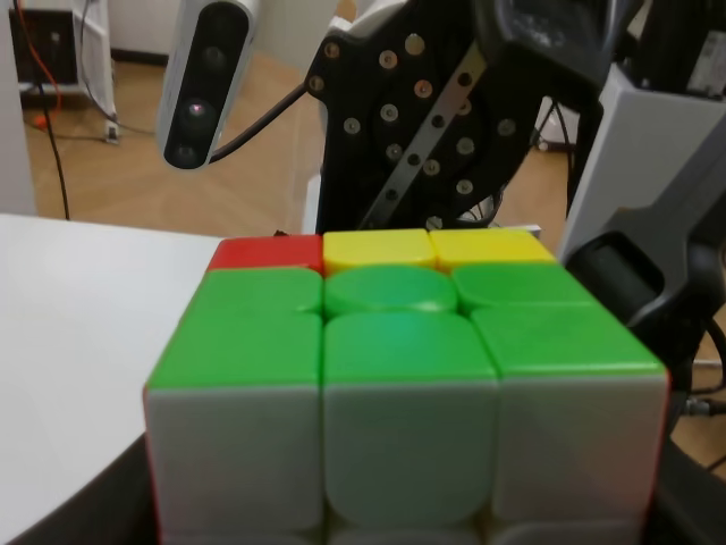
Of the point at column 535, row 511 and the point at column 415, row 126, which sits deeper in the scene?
the point at column 415, row 126
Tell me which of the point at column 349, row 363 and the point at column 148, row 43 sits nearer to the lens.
the point at column 349, row 363
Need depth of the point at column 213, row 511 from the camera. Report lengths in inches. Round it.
3 inches
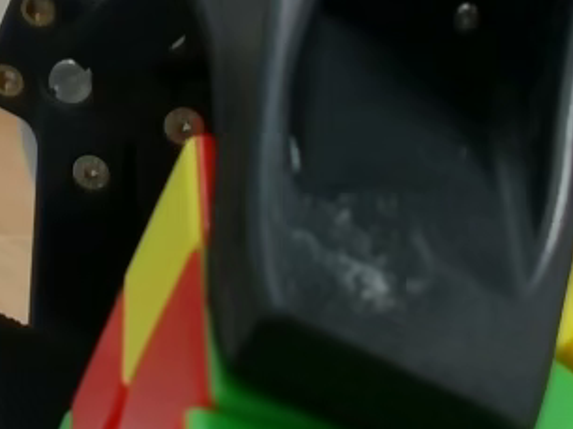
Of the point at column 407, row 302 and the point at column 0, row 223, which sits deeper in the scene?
the point at column 0, row 223
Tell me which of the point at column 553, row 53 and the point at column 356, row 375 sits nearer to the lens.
the point at column 356, row 375
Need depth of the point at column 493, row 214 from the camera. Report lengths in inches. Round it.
4 inches
